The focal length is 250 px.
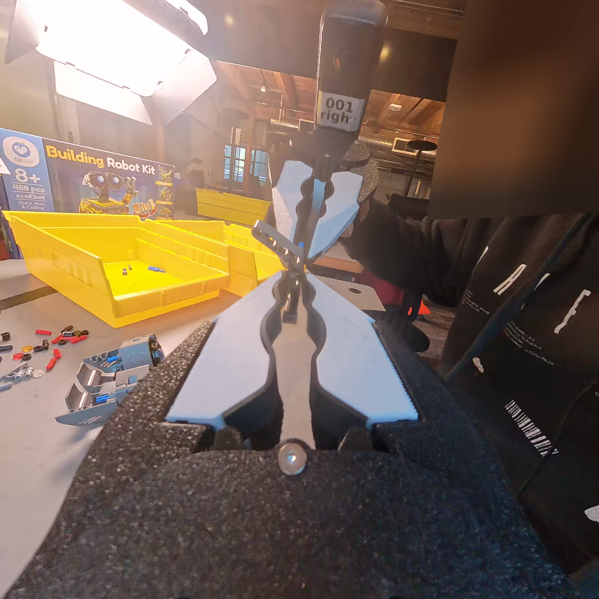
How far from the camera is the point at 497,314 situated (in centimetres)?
22.6

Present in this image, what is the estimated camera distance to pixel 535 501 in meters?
0.155

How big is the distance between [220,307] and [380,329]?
1.323 feet

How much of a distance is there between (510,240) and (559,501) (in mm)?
219

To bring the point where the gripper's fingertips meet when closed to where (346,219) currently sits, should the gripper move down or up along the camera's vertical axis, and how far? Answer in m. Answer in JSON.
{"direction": "up", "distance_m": 0.042}

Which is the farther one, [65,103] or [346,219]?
[65,103]

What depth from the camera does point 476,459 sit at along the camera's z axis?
0.183 feet

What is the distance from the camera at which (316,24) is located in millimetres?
2991

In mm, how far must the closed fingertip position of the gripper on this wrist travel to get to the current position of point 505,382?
199

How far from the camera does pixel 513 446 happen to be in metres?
0.180

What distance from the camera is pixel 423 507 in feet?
0.149

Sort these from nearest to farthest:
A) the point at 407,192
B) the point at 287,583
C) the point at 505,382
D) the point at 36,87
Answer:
the point at 287,583, the point at 505,382, the point at 36,87, the point at 407,192

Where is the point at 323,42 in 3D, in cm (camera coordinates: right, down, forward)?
(1.7, -18.2, 17.7)

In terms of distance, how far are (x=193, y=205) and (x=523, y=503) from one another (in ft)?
3.904

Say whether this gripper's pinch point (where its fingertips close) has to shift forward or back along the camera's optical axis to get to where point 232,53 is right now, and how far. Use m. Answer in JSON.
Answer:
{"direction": "forward", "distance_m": 3.090}

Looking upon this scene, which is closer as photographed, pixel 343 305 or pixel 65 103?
pixel 343 305

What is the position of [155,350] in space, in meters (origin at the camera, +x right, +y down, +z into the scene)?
(-0.146, 0.052, 0.256)

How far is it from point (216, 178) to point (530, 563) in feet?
18.381

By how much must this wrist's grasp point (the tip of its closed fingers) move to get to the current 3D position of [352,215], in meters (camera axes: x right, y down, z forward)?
(0.038, -0.046, 0.028)

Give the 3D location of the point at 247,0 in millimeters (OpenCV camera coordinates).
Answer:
(-593, -3436, 2888)

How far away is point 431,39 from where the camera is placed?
2911 mm

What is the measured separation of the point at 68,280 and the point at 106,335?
0.115m

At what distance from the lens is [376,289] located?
1.126m

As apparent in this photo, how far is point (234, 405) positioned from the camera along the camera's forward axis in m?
0.066

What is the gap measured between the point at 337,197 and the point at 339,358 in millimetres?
141

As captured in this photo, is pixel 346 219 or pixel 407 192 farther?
pixel 407 192

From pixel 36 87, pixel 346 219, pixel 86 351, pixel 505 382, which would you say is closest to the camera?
pixel 346 219
